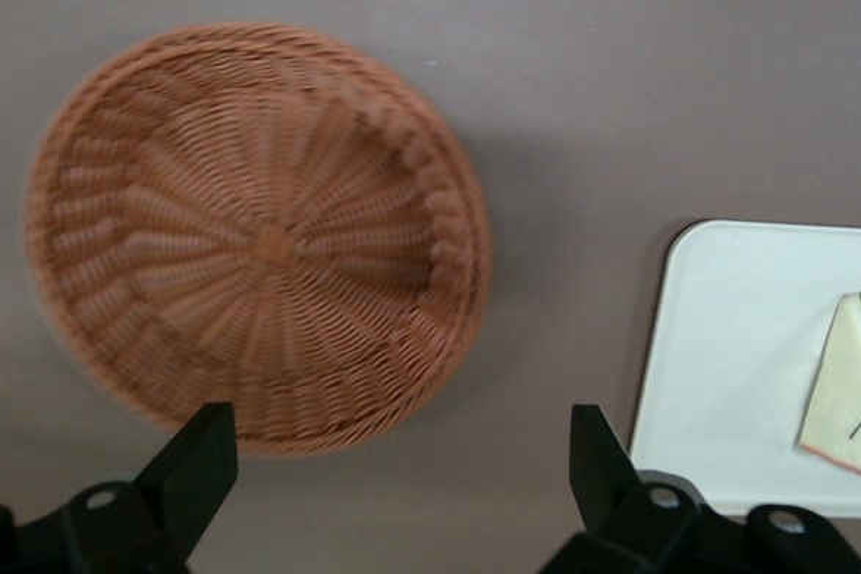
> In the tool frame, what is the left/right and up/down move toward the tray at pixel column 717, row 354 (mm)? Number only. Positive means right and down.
(230, 96)
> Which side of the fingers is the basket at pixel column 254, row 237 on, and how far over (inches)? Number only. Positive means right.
-4.9
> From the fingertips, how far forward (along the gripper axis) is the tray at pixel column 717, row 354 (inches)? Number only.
11.0
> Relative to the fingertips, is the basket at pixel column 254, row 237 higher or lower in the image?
higher
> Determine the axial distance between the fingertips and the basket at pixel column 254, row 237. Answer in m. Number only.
0.244
